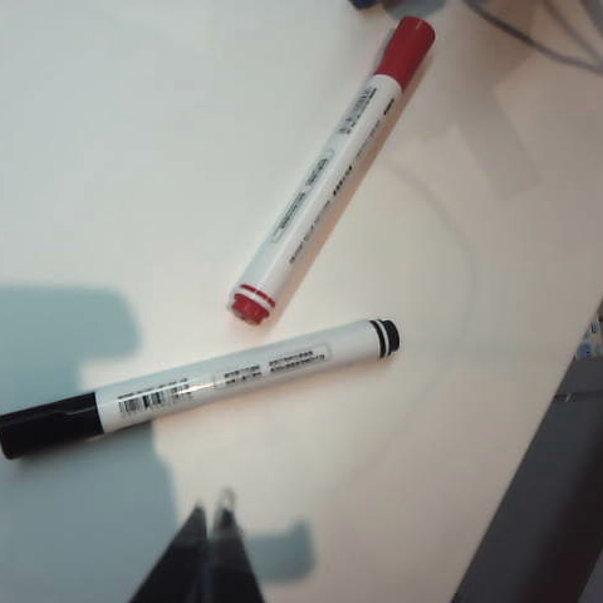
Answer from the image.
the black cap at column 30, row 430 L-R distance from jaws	2.6in left
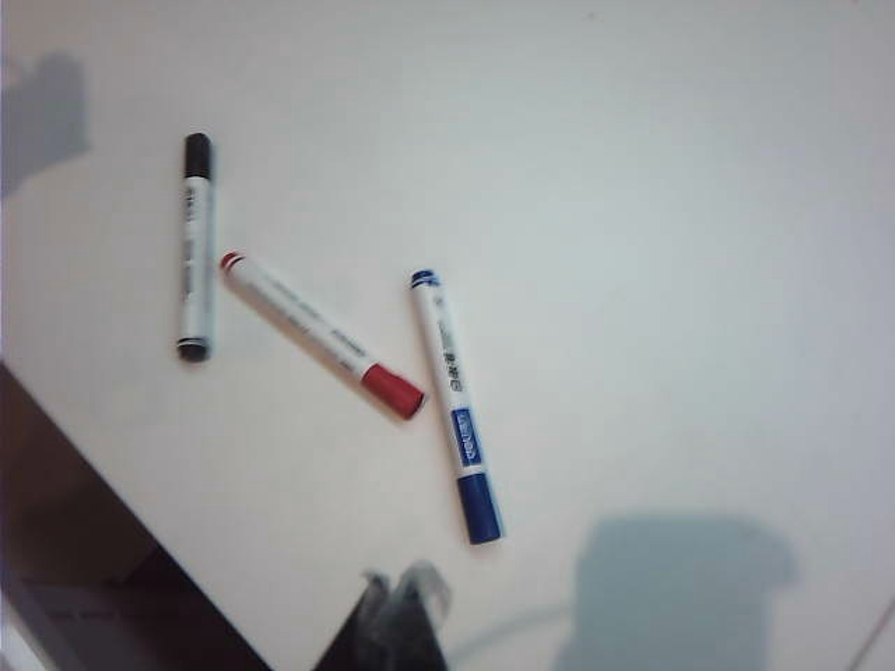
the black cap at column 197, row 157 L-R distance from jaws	6.1in left
